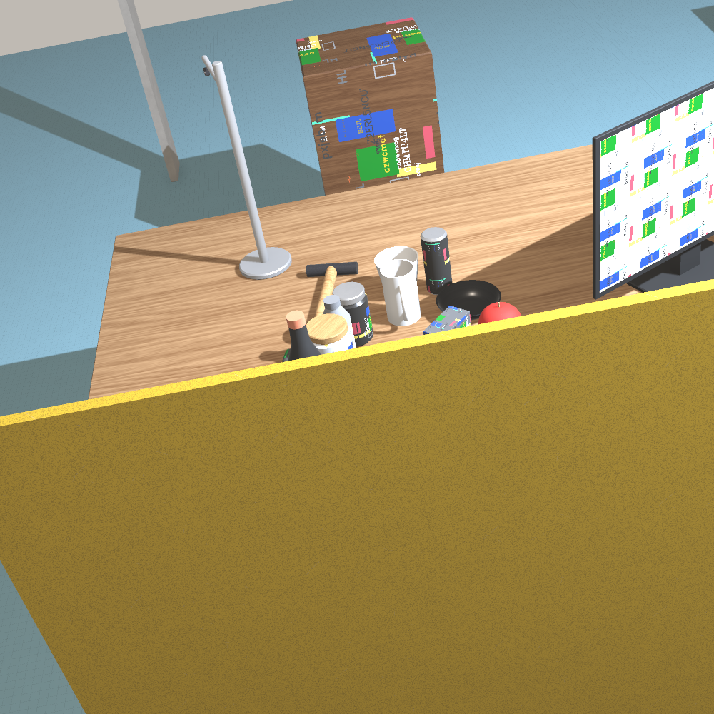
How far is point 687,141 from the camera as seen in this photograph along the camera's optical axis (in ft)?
5.588

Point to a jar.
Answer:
(356, 310)

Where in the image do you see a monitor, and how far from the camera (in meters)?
(655,198), 1.725 meters

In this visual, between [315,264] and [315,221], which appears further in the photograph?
[315,221]

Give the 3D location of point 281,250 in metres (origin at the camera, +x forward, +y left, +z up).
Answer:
(2.189, 0.171, 0.242)

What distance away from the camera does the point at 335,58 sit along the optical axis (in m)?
2.810

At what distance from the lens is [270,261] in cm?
215.7

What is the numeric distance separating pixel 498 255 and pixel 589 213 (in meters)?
0.251

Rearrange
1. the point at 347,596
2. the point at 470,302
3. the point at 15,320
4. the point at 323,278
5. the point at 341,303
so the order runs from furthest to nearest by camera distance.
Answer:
the point at 15,320 → the point at 323,278 → the point at 470,302 → the point at 341,303 → the point at 347,596

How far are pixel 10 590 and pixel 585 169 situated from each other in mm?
1730

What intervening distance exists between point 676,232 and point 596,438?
64.6 cm

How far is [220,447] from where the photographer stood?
4.124ft

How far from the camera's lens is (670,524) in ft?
4.759

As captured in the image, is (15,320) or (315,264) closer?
(315,264)

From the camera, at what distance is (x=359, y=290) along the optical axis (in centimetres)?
182.5

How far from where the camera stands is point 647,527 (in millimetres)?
1448

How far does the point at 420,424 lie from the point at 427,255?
28.03 inches

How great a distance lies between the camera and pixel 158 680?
1526mm

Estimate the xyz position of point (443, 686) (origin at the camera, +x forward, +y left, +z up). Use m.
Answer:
(1.625, -0.145, -0.554)
